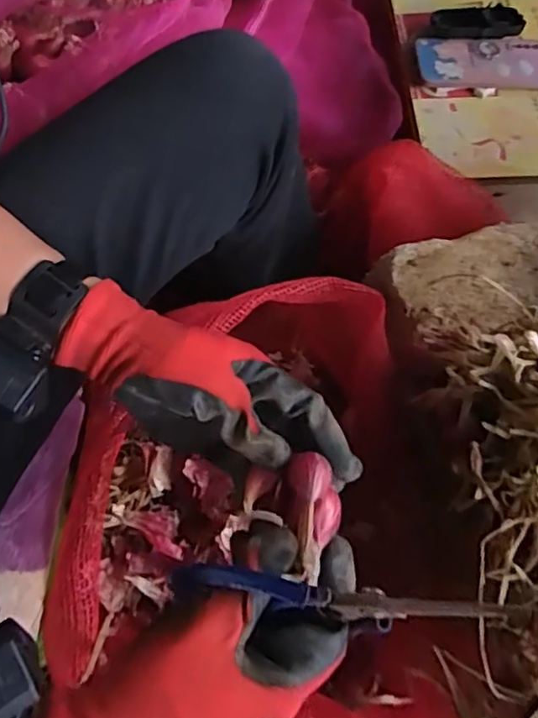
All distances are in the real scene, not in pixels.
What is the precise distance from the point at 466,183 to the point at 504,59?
22.4 cm

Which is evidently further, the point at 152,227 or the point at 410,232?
the point at 410,232

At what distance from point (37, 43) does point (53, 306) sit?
0.372 m

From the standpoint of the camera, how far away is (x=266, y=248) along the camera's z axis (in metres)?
0.535

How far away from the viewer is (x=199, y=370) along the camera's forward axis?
339 mm

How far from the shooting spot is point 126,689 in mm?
313

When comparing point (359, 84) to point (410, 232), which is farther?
point (359, 84)

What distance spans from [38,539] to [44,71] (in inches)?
16.87

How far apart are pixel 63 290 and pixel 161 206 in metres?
0.107

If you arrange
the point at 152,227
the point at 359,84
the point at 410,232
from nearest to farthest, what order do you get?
the point at 152,227 → the point at 410,232 → the point at 359,84

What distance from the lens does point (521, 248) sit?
56.1 centimetres

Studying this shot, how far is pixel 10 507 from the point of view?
1.494 feet

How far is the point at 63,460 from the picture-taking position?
489 mm

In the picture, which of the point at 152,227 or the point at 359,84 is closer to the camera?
the point at 152,227

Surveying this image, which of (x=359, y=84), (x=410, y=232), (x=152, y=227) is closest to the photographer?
(x=152, y=227)

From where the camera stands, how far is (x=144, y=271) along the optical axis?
0.430 meters

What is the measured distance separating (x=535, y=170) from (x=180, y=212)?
52.2 cm

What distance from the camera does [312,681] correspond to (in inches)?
13.22

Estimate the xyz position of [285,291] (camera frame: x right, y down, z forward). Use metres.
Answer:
(0.011, -0.057, 0.468)

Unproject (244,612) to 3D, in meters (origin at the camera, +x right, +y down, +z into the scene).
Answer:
(-0.016, 0.118, 0.325)

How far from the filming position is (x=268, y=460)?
356 mm

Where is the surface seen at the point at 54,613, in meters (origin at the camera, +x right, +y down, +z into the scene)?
(-0.166, 0.184, 0.475)

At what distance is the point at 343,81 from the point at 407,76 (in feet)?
0.349
